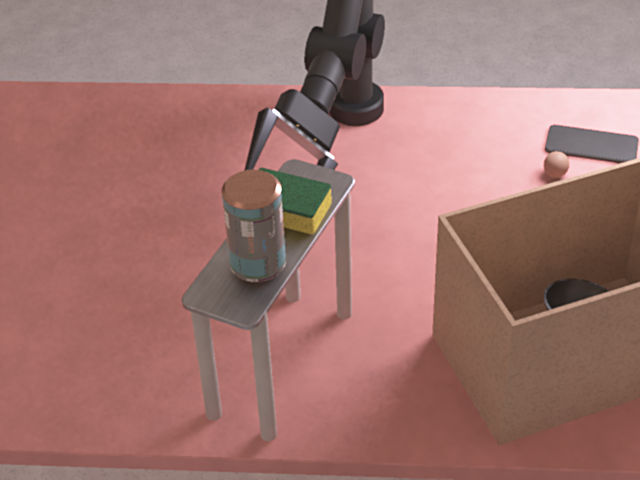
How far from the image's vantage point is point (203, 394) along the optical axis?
155.8cm

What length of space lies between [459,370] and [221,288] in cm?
36.4

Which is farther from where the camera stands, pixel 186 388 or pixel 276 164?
pixel 276 164

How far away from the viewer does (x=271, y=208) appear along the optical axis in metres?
1.368

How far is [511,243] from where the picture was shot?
5.274 feet

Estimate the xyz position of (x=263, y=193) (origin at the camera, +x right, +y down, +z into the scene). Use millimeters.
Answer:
(-62, -51, 1368)

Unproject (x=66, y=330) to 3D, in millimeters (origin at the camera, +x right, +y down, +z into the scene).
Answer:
(-349, 125, 1708)

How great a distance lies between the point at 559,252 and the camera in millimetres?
1656

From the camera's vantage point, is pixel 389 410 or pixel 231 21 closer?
pixel 389 410

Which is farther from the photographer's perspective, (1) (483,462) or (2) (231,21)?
(2) (231,21)

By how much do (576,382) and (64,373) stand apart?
2.191ft

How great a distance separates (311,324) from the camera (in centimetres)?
170.3

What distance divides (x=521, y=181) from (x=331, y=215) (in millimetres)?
489

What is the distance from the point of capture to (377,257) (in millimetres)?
1794

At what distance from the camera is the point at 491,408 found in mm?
1535

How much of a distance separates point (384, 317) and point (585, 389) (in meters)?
0.307

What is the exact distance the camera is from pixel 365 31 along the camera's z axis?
1.901 meters
